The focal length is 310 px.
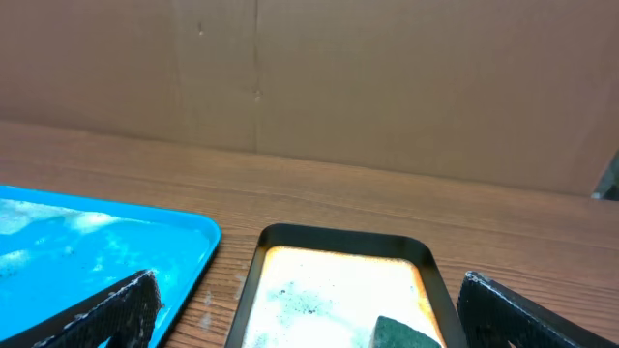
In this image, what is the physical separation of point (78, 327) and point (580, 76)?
27.76 inches

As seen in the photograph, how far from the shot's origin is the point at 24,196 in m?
0.42

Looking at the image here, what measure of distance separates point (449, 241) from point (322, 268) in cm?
19.9

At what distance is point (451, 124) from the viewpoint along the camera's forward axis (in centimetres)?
57.9

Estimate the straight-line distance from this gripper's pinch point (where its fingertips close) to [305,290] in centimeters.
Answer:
23.3

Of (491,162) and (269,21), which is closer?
(269,21)

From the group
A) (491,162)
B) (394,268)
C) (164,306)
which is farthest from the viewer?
(491,162)

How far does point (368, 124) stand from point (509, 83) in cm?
24.8

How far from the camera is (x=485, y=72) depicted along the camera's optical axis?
1.744 feet

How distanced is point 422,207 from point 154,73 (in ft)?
1.81

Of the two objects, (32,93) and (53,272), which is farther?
(32,93)

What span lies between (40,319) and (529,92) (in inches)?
28.48

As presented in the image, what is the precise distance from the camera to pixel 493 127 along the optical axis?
57.3cm

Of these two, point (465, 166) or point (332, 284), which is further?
point (465, 166)

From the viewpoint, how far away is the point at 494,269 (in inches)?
15.16

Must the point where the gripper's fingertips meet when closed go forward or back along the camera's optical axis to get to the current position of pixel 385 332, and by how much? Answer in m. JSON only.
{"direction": "forward", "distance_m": 0.155}

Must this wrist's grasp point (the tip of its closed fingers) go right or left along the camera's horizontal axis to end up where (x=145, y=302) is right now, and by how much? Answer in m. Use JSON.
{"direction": "left", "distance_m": 0.046}

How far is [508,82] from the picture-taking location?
0.54 metres

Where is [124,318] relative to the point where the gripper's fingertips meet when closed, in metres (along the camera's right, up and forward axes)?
(-0.046, -0.002, -0.016)

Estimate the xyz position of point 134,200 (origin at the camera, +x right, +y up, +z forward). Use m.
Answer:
(-0.250, -0.041, 0.455)

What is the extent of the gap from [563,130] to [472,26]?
0.854 feet

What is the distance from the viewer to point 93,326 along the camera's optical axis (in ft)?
0.23

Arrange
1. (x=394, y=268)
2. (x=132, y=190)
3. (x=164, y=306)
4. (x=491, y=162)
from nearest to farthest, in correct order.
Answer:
(x=164, y=306), (x=394, y=268), (x=132, y=190), (x=491, y=162)

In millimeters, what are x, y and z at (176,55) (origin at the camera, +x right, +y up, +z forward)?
(-242, 218, 581)

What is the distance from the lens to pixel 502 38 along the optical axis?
50.5 cm

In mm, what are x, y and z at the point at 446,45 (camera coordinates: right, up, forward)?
(233, 212, 521)

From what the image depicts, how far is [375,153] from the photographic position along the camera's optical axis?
24.49 inches
